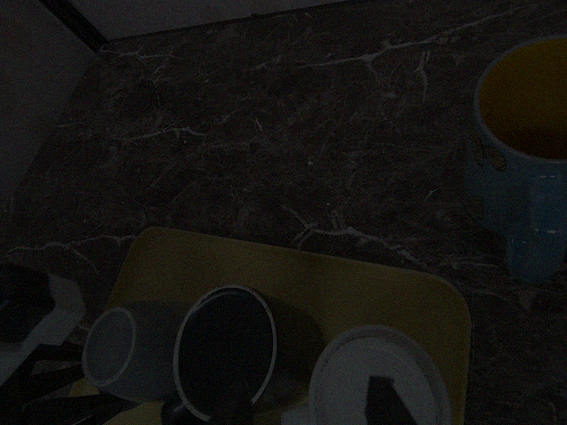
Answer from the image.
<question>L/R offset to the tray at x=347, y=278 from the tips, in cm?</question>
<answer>3.8 to the right</answer>
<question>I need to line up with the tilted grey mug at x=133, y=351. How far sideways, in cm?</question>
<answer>12.4 to the left</answer>
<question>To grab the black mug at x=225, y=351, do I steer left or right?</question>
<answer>left</answer>
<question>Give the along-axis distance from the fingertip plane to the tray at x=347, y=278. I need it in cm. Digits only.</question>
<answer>17.6</answer>
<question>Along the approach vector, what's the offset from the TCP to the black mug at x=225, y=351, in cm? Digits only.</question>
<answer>8.7</answer>
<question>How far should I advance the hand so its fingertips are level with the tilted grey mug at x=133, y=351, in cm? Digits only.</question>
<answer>10.0</answer>
